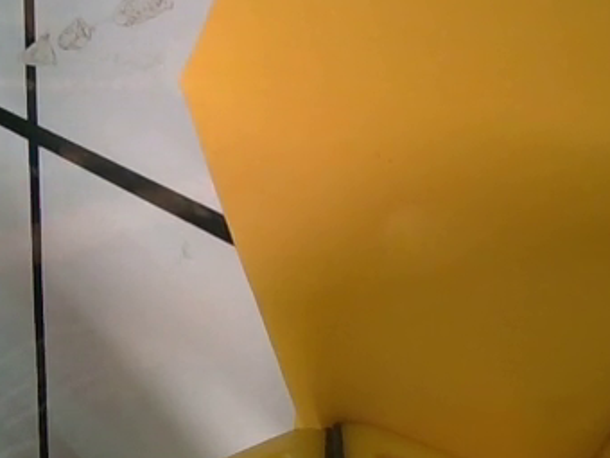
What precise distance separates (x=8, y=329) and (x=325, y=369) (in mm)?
100

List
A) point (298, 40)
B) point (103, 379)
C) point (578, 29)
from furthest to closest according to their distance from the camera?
point (103, 379), point (298, 40), point (578, 29)

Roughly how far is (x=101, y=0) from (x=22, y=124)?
0.04 m

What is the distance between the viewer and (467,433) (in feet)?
0.27

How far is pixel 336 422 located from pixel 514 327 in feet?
0.11

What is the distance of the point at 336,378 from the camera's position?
3.69 inches

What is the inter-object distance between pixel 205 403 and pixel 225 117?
48mm

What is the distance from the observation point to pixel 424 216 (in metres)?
0.08

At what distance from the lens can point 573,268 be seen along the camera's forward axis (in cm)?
6.8

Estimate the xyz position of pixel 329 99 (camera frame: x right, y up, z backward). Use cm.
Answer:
(0.3, 1.5, -8.3)

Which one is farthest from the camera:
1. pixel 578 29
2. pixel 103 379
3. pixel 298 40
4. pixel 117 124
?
pixel 103 379

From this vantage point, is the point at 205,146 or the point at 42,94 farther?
the point at 42,94

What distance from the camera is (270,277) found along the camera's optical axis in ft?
0.32

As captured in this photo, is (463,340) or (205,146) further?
(205,146)

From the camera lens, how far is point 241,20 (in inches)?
3.58

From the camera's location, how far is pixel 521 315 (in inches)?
2.88

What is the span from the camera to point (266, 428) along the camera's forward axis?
10.8 cm

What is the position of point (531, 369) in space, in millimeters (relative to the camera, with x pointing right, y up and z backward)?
(24, -15, -74)

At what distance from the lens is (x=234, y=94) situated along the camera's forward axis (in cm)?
9.5

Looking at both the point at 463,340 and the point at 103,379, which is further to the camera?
the point at 103,379

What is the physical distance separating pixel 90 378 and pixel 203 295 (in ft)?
0.15

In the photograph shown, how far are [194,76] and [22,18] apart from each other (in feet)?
0.16

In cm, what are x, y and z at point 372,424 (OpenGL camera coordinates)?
(0.9, -2.5, -9.1)
